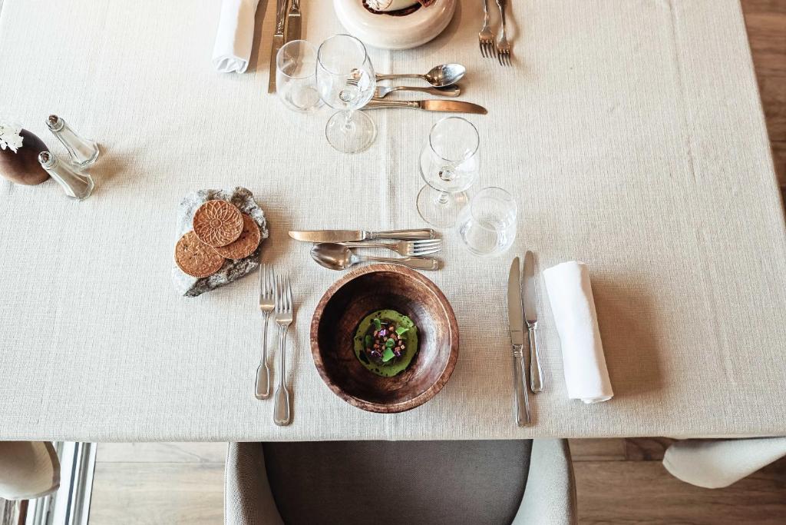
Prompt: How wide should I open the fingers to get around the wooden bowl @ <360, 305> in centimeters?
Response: 19.0 centimeters.

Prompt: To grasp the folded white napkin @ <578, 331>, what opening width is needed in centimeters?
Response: 4.9 centimeters.

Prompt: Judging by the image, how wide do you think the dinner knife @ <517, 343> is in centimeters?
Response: 1.7 centimeters.

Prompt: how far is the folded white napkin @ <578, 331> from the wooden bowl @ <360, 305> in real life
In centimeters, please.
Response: 29.1 centimeters.

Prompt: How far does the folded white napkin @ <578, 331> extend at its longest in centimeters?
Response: 18.7 centimeters.

